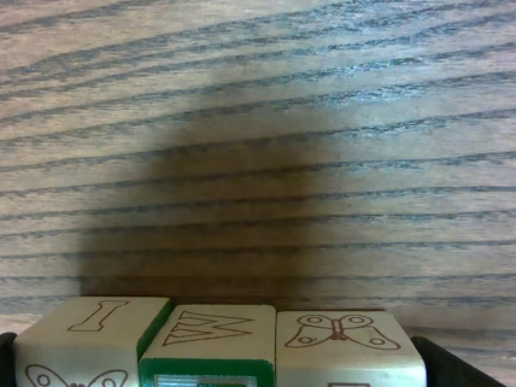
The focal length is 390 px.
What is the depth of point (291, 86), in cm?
10.2
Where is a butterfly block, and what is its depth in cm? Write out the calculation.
Location: (351, 365)
Endpoints: (277, 371), (424, 371)
Size in the image = 424 - 277 = 147 px
Physical size: about 2.7 cm
Depth = focal length * physical size / size in the image = 390 * 2.7 / 147 = 7.2 cm
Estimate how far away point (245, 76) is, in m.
0.103
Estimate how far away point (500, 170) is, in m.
0.097
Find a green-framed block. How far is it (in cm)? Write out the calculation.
Location: (206, 367)
Endpoints: (139, 368), (274, 368)
Size in the image = 274 - 139 = 135 px
Physical size: about 2.6 cm
Depth = focal length * physical size / size in the image = 390 * 2.6 / 135 = 7.5 cm
